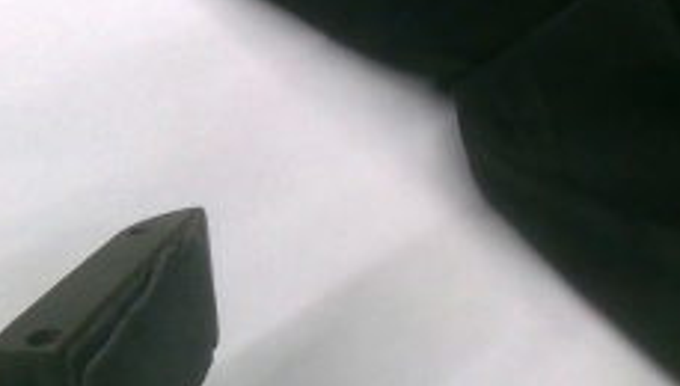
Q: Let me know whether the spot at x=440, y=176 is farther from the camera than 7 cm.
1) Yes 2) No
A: 1
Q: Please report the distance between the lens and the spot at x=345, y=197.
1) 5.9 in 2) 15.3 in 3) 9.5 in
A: 1
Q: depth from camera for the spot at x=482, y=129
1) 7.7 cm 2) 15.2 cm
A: 2
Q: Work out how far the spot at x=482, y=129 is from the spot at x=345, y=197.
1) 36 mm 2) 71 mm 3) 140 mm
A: 1
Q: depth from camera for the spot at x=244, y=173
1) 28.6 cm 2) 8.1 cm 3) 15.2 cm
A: 3
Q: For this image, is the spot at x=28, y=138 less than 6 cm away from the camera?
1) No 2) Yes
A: 1
